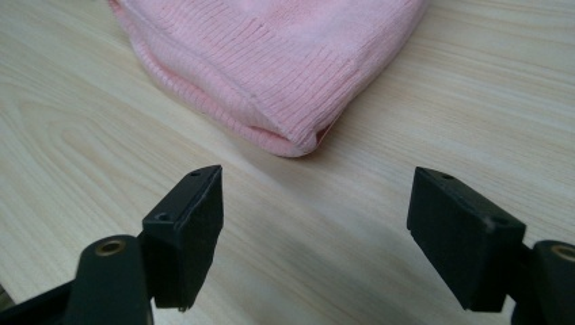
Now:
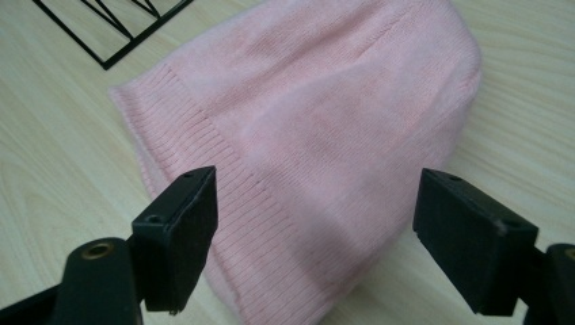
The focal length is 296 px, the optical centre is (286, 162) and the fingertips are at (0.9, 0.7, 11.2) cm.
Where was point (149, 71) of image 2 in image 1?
out of view
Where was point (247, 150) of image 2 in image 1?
[246, 9]
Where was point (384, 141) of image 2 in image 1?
out of view
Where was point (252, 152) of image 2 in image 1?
[252, 9]
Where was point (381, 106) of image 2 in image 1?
out of view
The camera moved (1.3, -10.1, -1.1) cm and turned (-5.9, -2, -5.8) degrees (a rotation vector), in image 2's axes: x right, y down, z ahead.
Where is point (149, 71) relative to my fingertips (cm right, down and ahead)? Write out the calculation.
In image 1: out of view, so can't triangulate
Estimated depth ≈ 20.2 cm
Right of the camera = (x - centre x) × depth / focal length = (149 - 286) × 20.2 / 296 = -9.3 cm
Down from the camera = (y - centre y) × depth / focal length = (71 - 162) × 20.2 / 296 = -6.2 cm
Offset = (right, down, depth) - fingertips = (-9.3, -6.2, 20.2) - (0.9, 0.7, 11.2) = (-10.2, -6.9, 9.0) cm
Is that point where the fingertips would close? no
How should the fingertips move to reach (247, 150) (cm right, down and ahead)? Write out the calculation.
In image 1: (246, 9)
Lens distortion: small
With the camera's turn undone = (246, 9) rotated by (5.9, 2, 5.8) degrees = (272, -34)
Disparity in y = -34 - 150 = -184 px
Pixels from centre = -34 - 162 = -196 px
Depth = (focal length × move down - pixels from centre × move ahead) / disparity = (296 × (-10.1) - (-196) × (-1.1)) / (-184) = (-2989.6 - 215.6) / (-184) = -3205.2 / (-184) = 17.4 cm
Right of the camera = (x - centre x) × depth / focal length = (247 - 286) × 17.4 / 296 = -2.3 cm
Down from the camera = (y - centre y) × depth / focal length = (150 - 162) × 17.4 / 296 = -0.7 cm
Offset = (right, down, depth) - fingertips = (-2.3, -0.7, 17.4) - (0.9, 0.7, 11.2) = (-3.2, -1.4, 6.2) cm
Is that point where the fingertips would close? no
